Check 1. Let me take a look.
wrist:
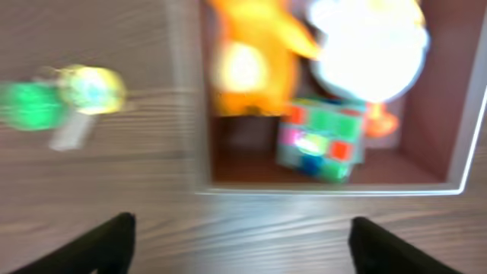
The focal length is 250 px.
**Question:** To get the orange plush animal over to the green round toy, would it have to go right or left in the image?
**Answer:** left

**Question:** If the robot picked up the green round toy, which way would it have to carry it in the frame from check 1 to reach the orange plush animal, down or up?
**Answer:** up

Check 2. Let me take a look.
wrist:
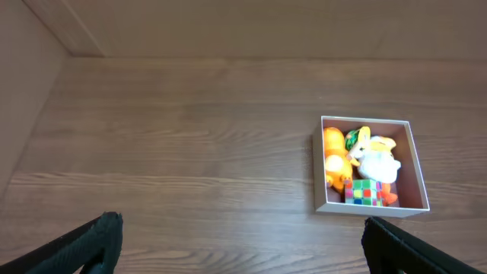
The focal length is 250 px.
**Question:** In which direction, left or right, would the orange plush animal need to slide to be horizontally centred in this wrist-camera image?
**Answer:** left

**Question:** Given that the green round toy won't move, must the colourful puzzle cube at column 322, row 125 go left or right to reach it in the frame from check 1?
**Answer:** left

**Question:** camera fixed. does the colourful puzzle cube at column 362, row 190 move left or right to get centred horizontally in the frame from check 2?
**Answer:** left

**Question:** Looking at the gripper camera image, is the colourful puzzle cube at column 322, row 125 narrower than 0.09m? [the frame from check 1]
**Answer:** Yes.

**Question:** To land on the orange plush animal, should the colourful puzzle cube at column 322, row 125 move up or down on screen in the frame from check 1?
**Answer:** up

